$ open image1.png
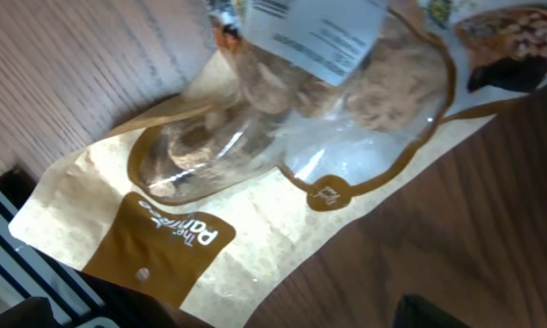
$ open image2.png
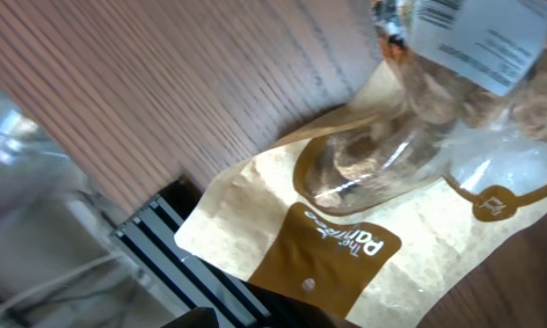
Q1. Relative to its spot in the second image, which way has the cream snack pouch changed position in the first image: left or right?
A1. left

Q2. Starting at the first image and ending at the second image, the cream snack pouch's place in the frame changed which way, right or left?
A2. right

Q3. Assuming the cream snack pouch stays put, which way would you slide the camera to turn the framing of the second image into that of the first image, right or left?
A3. right

